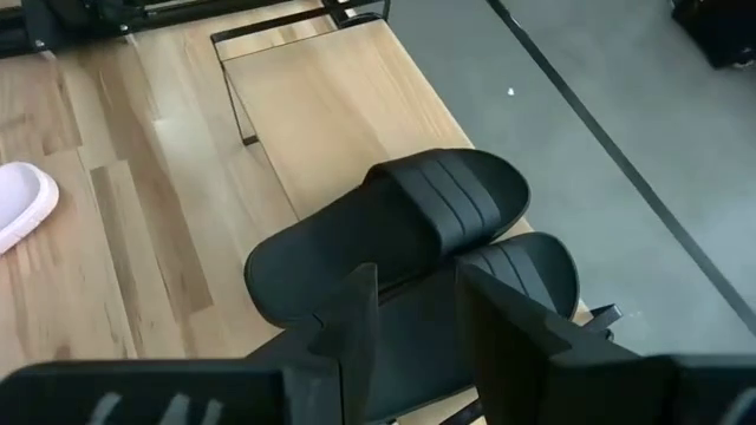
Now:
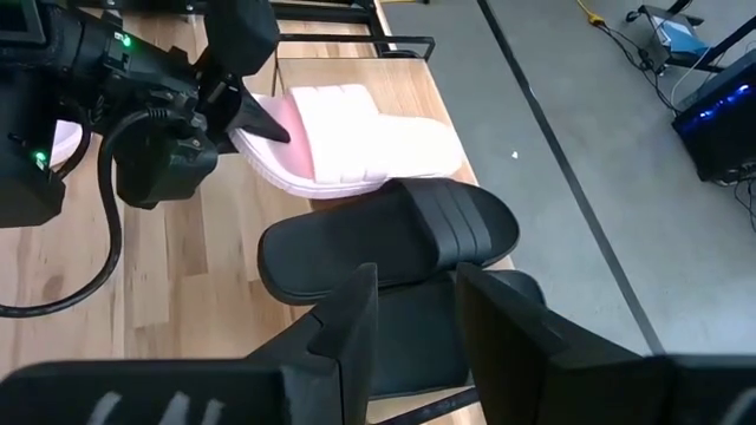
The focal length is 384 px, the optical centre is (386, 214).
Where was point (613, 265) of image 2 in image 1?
[635, 180]
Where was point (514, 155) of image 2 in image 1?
[510, 92]
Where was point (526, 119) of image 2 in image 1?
[514, 51]
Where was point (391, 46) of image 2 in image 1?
[349, 12]
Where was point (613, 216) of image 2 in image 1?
[626, 130]
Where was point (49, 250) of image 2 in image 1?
[48, 322]
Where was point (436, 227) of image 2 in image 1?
[433, 208]
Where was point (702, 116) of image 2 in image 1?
[701, 1]
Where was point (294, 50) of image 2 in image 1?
[246, 44]
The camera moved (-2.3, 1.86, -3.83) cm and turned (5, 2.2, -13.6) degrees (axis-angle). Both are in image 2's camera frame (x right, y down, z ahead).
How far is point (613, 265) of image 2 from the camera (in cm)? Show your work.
Match in image 1: (635, 180)
Lens distortion: small
Without the rotation = (635, 180) rotated by (-5, -2.2, 13.6) degrees = (612, 270)
Disparity in y = 270 - 265 = 5 px, too small to triangulate
Depth: about 180.4 cm
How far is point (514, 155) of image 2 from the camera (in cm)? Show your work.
Match in image 1: (510, 92)
Lens distortion: small
Without the rotation = (510, 92) rotated by (-5, -2.2, 13.6) degrees = (512, 158)
Disparity in y = 158 - 155 = 3 px, too small to triangulate
Depth: about 194.1 cm
